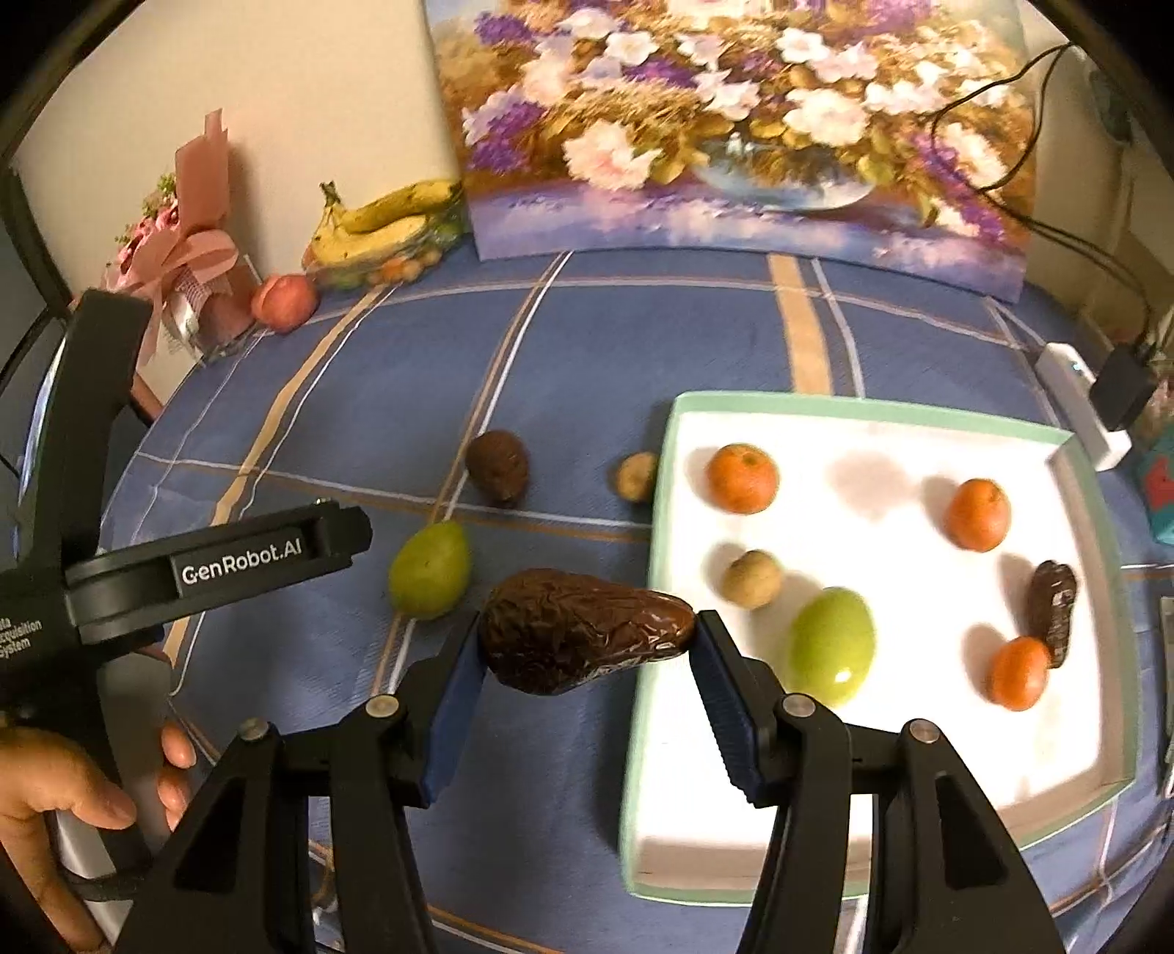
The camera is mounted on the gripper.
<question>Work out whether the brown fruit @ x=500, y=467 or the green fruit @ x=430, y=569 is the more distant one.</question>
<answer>The brown fruit</answer>
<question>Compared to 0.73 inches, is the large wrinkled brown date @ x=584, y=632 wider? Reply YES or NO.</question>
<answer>YES</answer>
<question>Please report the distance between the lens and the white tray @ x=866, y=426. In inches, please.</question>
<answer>8.4 inches</answer>
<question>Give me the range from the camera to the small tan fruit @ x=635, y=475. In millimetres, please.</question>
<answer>219 millimetres</answer>
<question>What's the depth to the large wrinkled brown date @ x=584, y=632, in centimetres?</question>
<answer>10.5 centimetres</answer>
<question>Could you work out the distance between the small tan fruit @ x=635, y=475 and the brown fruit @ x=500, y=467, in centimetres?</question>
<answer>7.0 centimetres</answer>
